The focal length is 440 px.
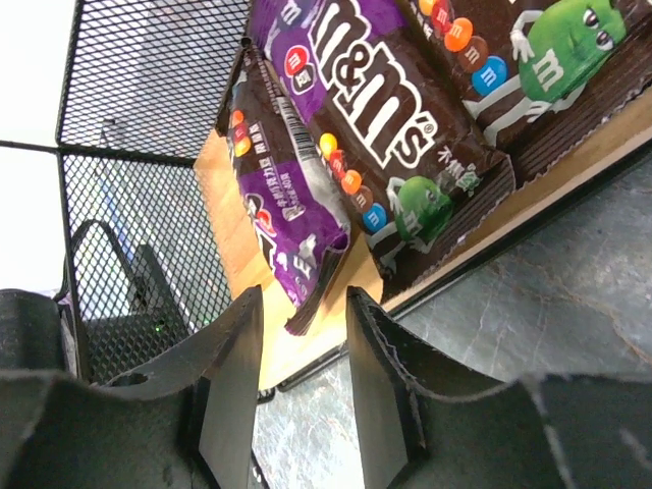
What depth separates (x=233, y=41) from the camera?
0.893ft

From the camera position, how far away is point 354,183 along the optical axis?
0.465ft

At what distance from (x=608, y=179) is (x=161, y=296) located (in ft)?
1.087

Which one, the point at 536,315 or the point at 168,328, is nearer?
the point at 536,315

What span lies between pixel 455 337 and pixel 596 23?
102mm

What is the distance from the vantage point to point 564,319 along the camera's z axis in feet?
0.420

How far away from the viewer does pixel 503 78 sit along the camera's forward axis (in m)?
0.105

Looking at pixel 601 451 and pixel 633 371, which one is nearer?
pixel 601 451

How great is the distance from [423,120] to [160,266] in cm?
31.4

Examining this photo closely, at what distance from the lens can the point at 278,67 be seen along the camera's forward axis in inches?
6.61

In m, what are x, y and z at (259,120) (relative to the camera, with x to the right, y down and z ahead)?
(-0.027, -0.050, 0.177)

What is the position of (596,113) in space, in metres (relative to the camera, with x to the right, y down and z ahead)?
(0.054, -0.026, 0.090)

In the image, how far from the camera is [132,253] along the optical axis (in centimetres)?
39.6

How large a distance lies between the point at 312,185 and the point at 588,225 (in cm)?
8.8

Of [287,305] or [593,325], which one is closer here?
[593,325]

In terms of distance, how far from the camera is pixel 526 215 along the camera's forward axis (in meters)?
0.124

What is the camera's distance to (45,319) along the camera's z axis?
279 mm

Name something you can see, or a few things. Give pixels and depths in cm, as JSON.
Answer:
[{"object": "brown bag", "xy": [389, 102], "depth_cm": 12.5}, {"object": "purple candy bag", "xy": [286, 195], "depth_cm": 16.4}, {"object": "plank", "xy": [229, 204], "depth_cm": 24.9}]
